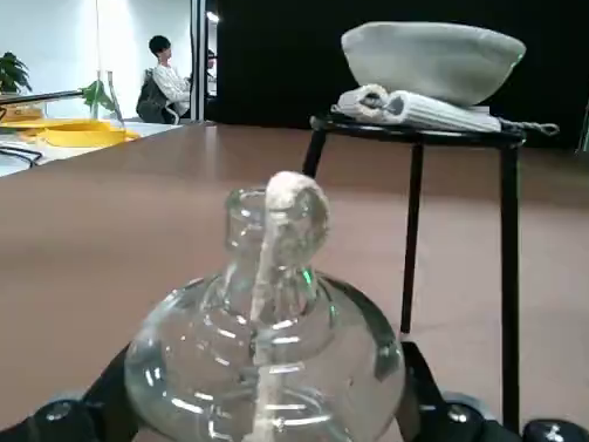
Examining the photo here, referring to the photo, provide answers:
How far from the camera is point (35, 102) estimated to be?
998 millimetres

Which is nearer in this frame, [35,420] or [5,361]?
[35,420]

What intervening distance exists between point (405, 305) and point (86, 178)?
0.484 meters

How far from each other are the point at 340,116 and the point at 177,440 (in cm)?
11.2

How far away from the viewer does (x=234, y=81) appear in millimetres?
1325

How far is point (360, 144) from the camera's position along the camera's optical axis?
110.5cm

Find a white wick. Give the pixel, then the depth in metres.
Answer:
(293, 191), 0.114 metres

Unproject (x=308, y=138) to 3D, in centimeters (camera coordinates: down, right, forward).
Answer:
(-20.8, 3.6, 114.5)

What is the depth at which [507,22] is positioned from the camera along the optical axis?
1.201 metres

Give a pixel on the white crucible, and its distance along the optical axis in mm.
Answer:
(433, 56), 141 mm

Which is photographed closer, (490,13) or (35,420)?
(35,420)

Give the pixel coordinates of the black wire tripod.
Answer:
(507,222)

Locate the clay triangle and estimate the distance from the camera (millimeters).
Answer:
[415,111], 140 millimeters

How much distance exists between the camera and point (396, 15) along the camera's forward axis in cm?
122.0

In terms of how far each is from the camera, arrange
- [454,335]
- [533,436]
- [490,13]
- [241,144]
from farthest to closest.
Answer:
[490,13], [241,144], [454,335], [533,436]

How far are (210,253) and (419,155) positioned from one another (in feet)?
0.665

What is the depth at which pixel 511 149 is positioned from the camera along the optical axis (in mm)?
150

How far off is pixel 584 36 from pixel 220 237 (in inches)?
50.24

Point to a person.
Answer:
(168, 81)

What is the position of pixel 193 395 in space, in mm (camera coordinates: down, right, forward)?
(41, -24, 109)

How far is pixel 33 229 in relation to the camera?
15.67 inches

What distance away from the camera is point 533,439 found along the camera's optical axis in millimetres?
92
